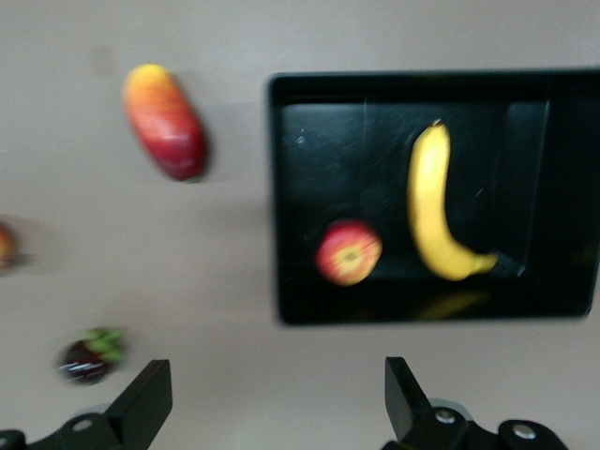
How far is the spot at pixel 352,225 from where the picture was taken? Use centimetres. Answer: roughly 39.6 centimetres
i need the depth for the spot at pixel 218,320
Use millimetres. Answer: roughly 476 millimetres
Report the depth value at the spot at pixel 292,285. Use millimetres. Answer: roughly 446 millimetres
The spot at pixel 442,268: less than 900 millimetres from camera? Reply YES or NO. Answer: YES
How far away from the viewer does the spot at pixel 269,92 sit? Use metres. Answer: roughly 0.323 metres
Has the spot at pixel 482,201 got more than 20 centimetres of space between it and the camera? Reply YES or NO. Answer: YES
